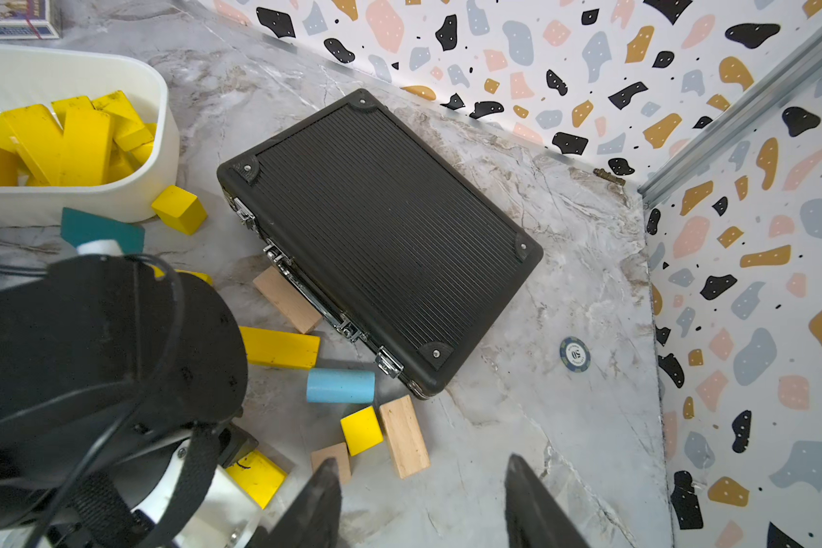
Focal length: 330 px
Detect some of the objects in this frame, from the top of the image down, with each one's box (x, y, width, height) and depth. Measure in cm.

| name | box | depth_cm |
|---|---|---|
| black briefcase | [217, 89, 326, 310] | 32.5 |
| yellow wooden block | [51, 95, 42, 34] | 31.6 |
| yellow wooden block | [59, 106, 54, 81] | 30.8 |
| yellow wooden block | [106, 146, 31, 37] | 32.7 |
| yellow wooden block | [151, 186, 56, 49] | 32.4 |
| natural wooden block | [253, 266, 69, 67] | 33.2 |
| poker chip | [559, 337, 32, 36] | 39.6 |
| natural wooden block | [380, 395, 51, 84] | 28.7 |
| yellow wooden block | [341, 406, 43, 50] | 28.5 |

